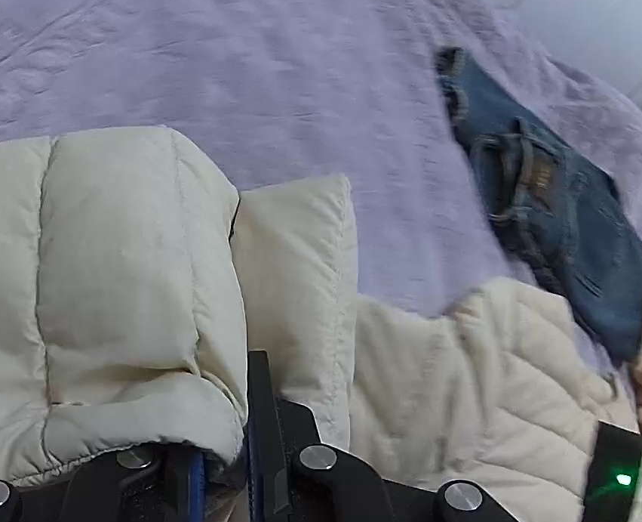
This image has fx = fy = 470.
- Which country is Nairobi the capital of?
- Kenya
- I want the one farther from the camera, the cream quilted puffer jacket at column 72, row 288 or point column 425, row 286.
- Point column 425, row 286
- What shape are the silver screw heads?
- They are round.
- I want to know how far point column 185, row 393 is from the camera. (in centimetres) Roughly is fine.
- Around 9 centimetres
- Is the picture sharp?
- No, it's a bit soft
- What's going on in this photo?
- A black gripper with silver screws is at the bottom of the view, up against a cream quilted padded garment. The garment lies on a lilac cloth, with a piece of blue denim clothing to the upper right. A small green light glows on a dark part at the lower right.
